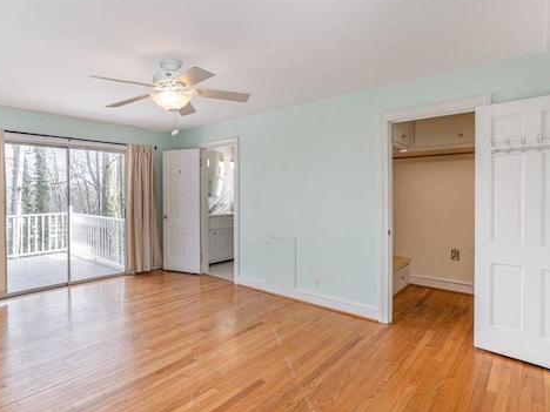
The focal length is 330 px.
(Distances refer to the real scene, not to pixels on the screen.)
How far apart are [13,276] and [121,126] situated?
2906mm

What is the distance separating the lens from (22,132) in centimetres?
406

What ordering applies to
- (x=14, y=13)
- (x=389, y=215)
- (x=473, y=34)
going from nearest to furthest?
(x=14, y=13)
(x=473, y=34)
(x=389, y=215)

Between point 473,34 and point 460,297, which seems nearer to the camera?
point 473,34

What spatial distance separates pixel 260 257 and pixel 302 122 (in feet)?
6.48

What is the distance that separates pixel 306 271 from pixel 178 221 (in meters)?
2.55

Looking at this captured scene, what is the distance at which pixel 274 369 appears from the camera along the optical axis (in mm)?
2607

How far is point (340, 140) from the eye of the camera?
3.86 metres

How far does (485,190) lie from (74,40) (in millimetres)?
3483

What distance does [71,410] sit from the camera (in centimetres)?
200

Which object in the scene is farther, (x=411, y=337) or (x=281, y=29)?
(x=411, y=337)

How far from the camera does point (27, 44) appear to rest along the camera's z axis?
7.24 feet

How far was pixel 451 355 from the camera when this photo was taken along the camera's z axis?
2.95 metres

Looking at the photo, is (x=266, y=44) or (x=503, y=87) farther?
(x=503, y=87)

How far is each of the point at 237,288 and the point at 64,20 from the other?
3807 mm

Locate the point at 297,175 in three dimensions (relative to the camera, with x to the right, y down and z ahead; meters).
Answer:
(0.28, -0.40, 4.26)

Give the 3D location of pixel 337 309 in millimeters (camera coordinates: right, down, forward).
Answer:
(715, 1206, 3929)

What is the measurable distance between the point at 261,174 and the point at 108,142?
102 inches

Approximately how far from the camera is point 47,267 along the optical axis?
17.5ft

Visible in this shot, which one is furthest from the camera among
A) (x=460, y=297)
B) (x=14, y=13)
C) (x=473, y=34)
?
(x=460, y=297)

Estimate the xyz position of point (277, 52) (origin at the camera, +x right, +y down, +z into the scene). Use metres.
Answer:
(0.01, -1.22, 2.55)

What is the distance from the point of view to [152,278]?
5130 millimetres

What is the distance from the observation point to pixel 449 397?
2.35m
